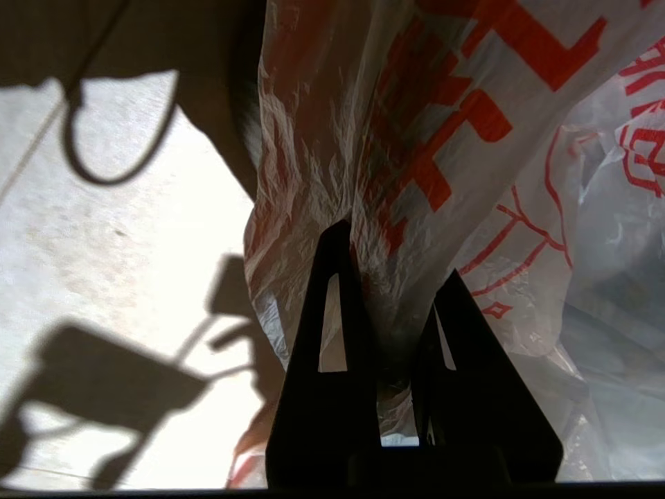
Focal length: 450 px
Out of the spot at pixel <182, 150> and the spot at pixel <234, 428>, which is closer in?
spot at pixel <182, 150>
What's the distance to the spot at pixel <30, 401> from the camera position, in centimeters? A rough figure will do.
40
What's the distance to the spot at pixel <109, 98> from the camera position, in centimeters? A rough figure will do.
32
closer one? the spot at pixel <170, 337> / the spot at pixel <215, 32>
spot at pixel <215, 32>
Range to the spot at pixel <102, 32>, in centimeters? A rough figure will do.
30
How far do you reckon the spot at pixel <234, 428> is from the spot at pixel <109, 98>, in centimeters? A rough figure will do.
36
